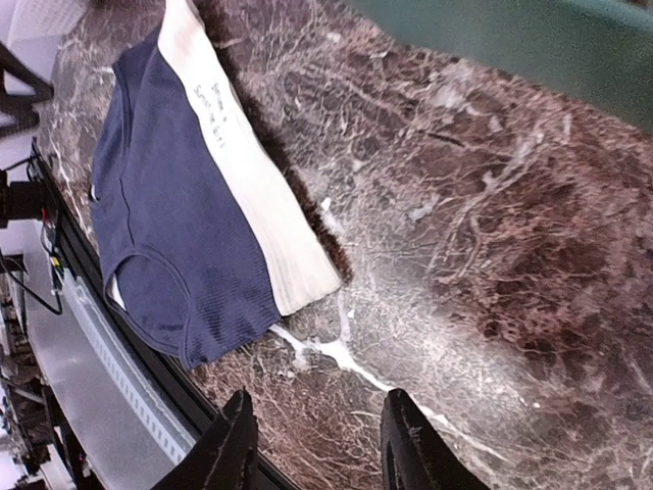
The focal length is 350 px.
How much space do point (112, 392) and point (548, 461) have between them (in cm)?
42.7

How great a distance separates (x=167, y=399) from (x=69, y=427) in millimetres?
539

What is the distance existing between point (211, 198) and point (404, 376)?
149mm

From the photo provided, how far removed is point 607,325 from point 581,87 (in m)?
0.10

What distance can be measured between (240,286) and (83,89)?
0.38 m

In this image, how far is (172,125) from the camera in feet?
0.74

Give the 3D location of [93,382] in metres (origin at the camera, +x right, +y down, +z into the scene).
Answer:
(-0.305, 0.187, 0.385)

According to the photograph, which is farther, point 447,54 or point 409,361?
point 409,361

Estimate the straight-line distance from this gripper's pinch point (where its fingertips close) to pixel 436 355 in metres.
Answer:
0.07

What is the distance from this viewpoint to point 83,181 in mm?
348

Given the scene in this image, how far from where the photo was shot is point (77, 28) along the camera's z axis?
383 millimetres

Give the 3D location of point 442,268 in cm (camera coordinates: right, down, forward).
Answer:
(5.3, 1.0, 14.2)

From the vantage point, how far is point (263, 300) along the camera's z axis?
17.9cm

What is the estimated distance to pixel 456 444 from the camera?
0.14 m

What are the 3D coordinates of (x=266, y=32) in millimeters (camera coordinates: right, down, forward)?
(-30, -127, 182)

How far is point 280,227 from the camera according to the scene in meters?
0.18

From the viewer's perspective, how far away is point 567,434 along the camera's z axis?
0.366 ft

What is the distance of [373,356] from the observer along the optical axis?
0.533 feet

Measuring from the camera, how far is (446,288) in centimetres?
14.1

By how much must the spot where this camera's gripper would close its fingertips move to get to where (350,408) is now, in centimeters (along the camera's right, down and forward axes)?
(1.8, 3.5, 7.8)

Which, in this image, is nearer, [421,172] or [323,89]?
[421,172]

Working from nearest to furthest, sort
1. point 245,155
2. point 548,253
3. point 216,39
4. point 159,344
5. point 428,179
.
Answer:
point 548,253 → point 428,179 → point 245,155 → point 216,39 → point 159,344

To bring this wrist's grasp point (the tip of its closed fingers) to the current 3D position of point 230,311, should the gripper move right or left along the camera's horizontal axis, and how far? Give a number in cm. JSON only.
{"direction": "left", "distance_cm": 5.1}

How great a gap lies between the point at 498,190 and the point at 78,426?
743mm

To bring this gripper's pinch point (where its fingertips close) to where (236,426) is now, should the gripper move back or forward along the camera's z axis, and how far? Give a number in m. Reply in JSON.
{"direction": "back", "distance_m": 0.022}

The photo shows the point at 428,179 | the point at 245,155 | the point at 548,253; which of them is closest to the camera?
the point at 548,253

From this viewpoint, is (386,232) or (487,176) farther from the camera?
(386,232)
